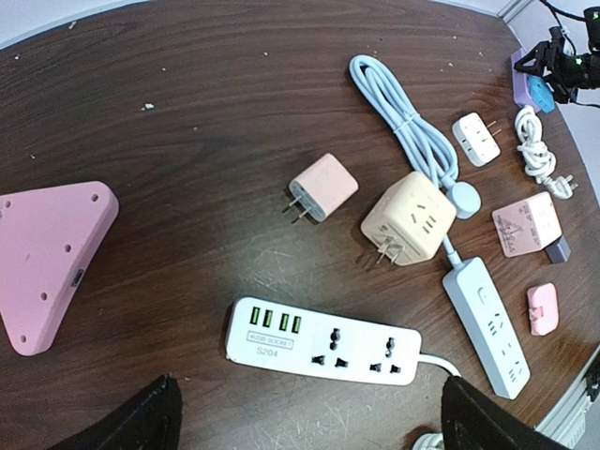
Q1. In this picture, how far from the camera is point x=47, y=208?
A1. 188 millimetres

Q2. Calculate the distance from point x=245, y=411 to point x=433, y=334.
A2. 193 millimetres

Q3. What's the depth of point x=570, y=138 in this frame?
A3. 480 millimetres

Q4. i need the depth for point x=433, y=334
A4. 289 millimetres

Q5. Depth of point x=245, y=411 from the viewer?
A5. 228 millimetres

